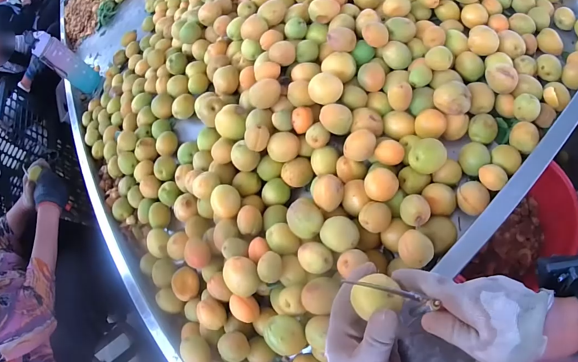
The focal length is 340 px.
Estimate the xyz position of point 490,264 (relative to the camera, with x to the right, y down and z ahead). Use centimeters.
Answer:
(40.8, 17.2, 58.9)

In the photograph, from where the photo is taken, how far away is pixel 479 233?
1.083 ft

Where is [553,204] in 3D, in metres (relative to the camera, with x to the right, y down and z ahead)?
(0.512, 0.040, 0.514)

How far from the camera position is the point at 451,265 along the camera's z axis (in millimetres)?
328

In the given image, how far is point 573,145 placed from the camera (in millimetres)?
657

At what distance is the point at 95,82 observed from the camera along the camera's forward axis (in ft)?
2.678

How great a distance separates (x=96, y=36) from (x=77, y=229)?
2.312 ft

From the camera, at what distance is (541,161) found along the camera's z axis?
32.4cm

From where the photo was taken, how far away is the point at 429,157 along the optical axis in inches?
14.52

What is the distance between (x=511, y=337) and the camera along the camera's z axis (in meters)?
0.188

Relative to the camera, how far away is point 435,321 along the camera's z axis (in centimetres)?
23.0

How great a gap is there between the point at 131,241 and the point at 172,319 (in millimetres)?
166

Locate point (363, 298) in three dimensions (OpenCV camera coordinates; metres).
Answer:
(0.059, 0.096, 0.261)

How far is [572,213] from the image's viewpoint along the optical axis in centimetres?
44.8
